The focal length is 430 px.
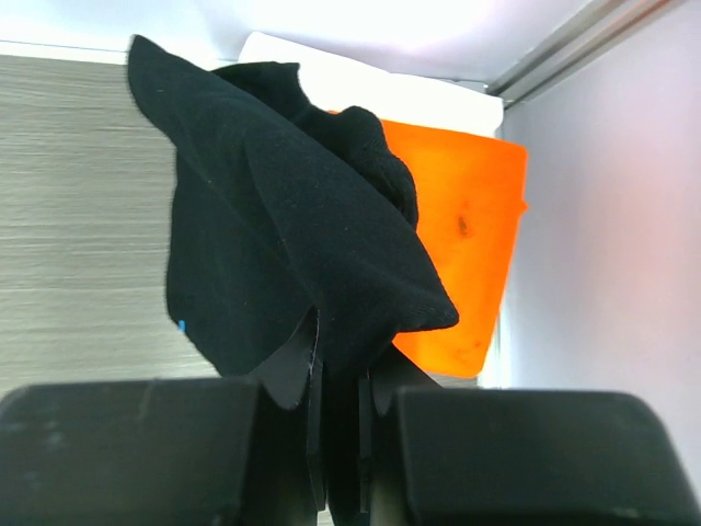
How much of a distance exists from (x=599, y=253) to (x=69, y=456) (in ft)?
1.301

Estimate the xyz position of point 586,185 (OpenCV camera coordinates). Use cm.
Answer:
(20.4, -6.7, 37.0)

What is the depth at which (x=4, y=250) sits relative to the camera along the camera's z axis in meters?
0.358

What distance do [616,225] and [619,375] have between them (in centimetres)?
11.9

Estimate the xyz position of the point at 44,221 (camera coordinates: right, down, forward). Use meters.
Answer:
(-0.265, -0.035, 0.366)

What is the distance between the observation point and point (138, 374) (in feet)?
1.239

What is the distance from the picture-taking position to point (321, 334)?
10.7cm

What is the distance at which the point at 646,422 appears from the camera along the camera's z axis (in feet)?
0.107

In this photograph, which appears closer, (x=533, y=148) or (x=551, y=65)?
(x=551, y=65)

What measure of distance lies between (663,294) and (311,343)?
302mm

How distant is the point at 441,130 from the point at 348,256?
11.59 inches

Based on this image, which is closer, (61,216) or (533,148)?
(61,216)

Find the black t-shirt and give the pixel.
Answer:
(274, 241)

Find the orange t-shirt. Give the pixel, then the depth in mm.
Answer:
(466, 219), 377 mm

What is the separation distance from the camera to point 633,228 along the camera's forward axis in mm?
323

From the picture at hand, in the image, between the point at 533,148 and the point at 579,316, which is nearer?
the point at 579,316

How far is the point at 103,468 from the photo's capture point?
30mm

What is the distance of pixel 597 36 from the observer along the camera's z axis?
0.339 meters

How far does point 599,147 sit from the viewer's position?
0.355 meters
